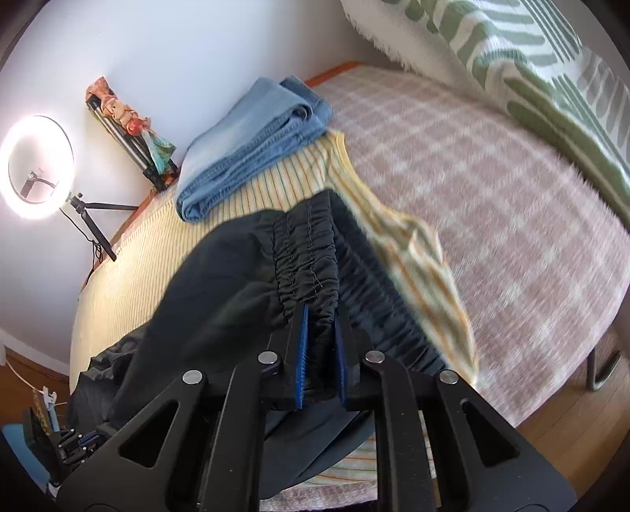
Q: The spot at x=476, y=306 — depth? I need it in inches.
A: Roughly 5.5 in from the viewpoint.
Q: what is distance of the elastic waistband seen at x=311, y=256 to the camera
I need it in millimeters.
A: Around 143 mm.
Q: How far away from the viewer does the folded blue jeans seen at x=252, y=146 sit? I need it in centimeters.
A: 27.8 cm, roughly.
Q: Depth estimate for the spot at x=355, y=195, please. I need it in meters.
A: About 0.220 m.
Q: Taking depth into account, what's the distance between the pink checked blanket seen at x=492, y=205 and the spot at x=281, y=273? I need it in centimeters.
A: 18.1 cm
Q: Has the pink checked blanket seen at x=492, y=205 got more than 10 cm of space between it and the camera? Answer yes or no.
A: yes
